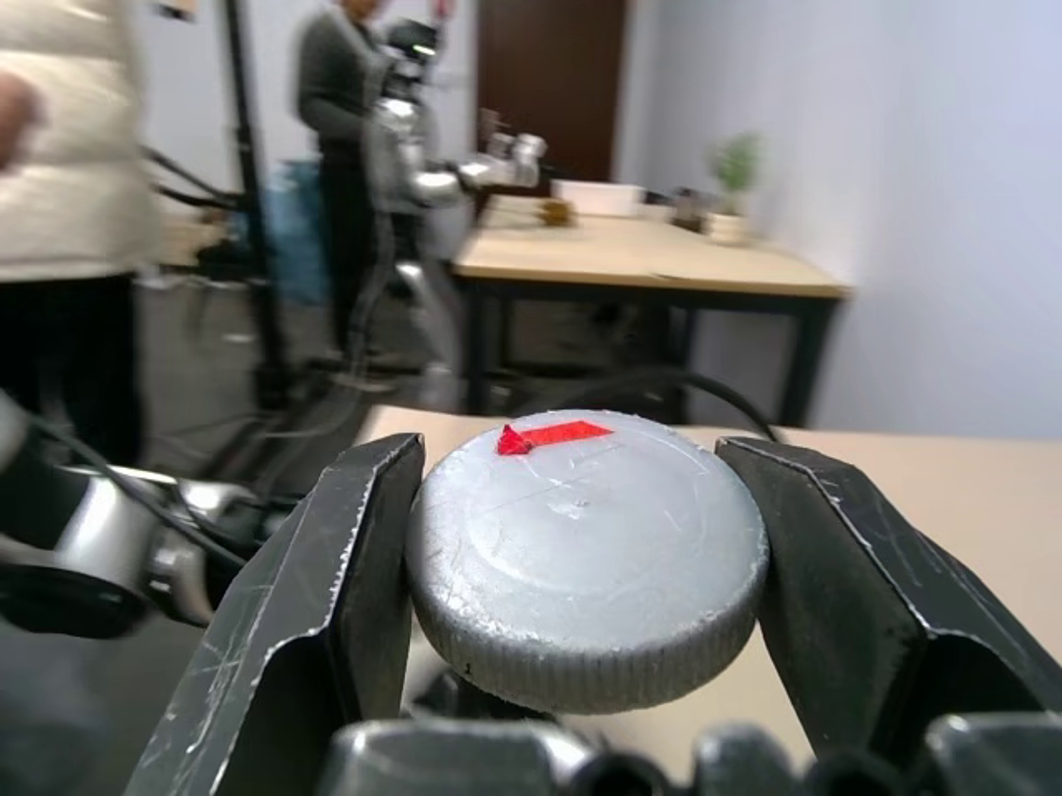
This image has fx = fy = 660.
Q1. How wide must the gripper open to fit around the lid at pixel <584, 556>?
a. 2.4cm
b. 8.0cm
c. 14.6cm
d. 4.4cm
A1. d

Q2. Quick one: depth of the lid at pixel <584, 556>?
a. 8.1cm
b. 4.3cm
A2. a

